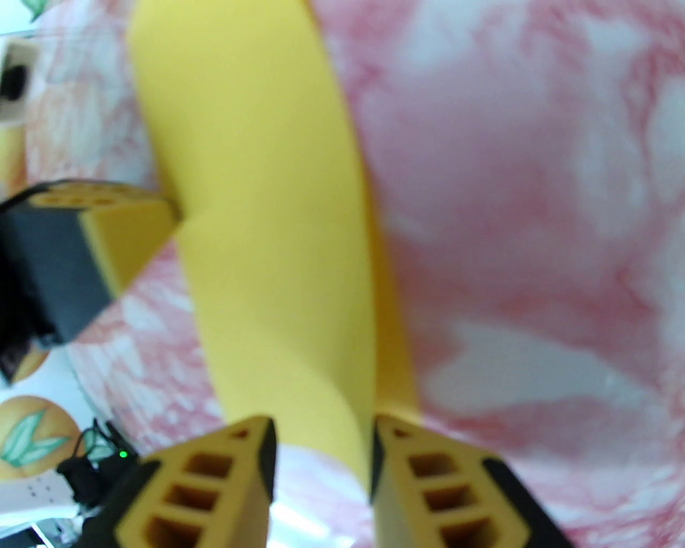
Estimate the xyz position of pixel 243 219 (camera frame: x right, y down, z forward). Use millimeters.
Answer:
(-27, -14, 118)

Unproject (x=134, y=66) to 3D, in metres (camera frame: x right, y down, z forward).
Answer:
(-0.096, -0.099, 0.141)

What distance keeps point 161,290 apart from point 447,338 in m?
0.144

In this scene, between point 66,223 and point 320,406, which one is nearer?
point 66,223

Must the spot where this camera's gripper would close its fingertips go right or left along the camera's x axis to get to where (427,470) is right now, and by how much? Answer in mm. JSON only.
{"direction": "right", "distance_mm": 23}

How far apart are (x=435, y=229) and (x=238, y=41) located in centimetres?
8.6

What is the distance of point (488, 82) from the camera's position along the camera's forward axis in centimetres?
6.3

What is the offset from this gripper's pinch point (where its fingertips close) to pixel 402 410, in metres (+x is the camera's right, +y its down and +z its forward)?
(0.022, -0.003, 0.012)

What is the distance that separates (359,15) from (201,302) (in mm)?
127

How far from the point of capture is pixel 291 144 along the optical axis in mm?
98

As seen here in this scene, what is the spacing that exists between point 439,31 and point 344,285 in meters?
0.072

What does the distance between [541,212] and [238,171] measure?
0.091 meters

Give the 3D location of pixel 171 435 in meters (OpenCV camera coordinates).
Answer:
(-0.124, 0.142, 0.245)

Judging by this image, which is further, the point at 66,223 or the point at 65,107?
the point at 65,107

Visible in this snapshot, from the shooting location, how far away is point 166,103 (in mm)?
130

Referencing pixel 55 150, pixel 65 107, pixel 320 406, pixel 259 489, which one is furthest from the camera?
pixel 55 150

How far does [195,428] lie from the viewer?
0.671 ft

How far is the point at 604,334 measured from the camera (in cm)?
6.1

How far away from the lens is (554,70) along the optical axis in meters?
0.053

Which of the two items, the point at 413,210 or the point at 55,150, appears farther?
the point at 55,150

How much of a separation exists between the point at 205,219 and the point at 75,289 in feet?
0.191

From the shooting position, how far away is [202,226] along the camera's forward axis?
13.4 centimetres

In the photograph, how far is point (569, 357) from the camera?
67mm

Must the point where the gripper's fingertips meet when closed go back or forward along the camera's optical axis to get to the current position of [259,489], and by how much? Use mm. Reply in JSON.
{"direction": "back", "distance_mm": 20}

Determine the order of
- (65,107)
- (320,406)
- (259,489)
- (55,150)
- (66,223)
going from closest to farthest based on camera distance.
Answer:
(259,489) → (66,223) → (320,406) → (65,107) → (55,150)

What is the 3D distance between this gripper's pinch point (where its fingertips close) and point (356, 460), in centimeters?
4.2

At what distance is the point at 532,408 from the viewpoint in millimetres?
76
